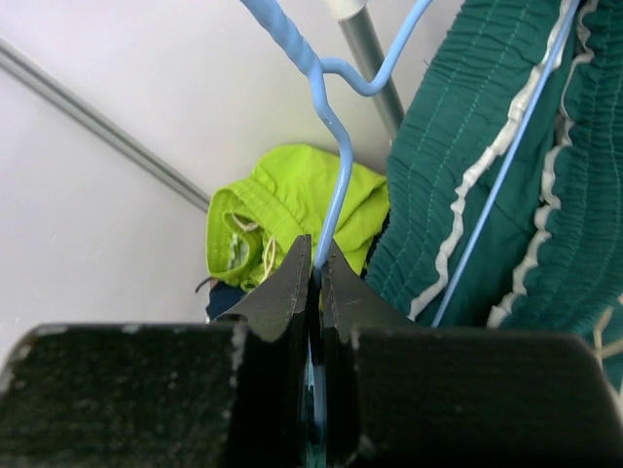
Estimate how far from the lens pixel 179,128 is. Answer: Pixel 179,128 sits 23.7 in from the camera.
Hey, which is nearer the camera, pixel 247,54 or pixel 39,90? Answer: The nearer to the camera, of pixel 247,54 and pixel 39,90, is pixel 247,54.
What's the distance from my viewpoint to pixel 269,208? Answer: Pixel 269,208 has a depth from the camera of 24.5 in.
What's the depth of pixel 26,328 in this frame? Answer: The depth of pixel 26,328 is 23.0 in.
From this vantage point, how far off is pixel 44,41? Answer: Pixel 44,41 sits 19.6 in from the camera.
